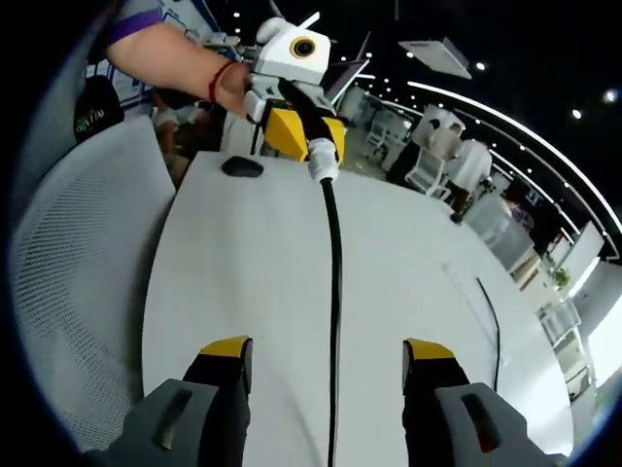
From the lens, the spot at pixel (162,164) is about 27.2 cm away.
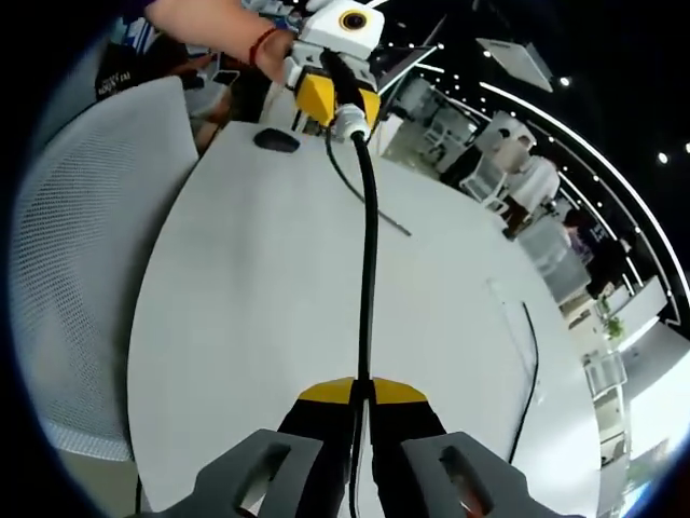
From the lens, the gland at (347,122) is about 11.0 cm away.
